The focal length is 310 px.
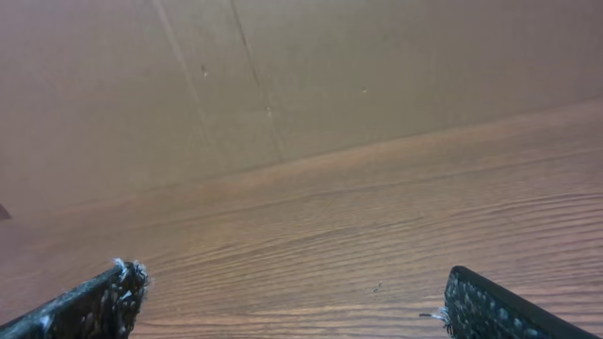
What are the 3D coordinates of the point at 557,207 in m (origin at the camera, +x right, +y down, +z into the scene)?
(0.287, 0.044, 0.336)

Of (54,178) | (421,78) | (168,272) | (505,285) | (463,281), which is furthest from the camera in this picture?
(54,178)

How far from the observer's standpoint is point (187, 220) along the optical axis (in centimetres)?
55.1

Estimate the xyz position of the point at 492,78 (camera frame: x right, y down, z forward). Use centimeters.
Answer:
(34.3, -15.8, 53.9)

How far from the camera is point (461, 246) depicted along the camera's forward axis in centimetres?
32.6

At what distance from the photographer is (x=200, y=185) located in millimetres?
681

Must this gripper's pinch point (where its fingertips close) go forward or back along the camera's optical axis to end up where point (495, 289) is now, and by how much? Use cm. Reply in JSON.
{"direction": "back", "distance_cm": 2.0}

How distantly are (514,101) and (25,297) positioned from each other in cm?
88.5

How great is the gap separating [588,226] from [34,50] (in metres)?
0.952

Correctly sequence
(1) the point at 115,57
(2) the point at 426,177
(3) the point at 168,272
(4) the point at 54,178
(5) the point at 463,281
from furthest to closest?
(4) the point at 54,178, (1) the point at 115,57, (2) the point at 426,177, (3) the point at 168,272, (5) the point at 463,281

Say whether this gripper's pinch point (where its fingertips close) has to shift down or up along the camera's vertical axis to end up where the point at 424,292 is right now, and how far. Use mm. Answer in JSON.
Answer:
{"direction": "down", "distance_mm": 84}

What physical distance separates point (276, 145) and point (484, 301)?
1.938 feet

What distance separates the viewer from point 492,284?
7.7 cm

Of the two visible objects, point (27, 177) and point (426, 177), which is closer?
point (426, 177)

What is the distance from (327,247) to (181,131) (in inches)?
17.56

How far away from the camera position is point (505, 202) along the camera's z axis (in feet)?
1.195

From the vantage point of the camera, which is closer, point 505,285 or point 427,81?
point 505,285

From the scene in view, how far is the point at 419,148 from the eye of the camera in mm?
546

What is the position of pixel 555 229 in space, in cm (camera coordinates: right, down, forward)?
(26.4, 6.3, 31.1)

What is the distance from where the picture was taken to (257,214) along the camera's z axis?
0.503 m

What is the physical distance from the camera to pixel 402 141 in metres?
0.588

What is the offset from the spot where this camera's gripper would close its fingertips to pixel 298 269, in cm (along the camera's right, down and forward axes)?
(-0.1, 8.7, 26.9)

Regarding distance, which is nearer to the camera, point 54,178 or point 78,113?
point 78,113

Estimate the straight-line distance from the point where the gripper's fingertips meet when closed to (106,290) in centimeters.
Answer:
5.2

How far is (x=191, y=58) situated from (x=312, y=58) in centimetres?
23.7

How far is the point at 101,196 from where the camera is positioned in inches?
30.79

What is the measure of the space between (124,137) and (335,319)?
62.9 cm
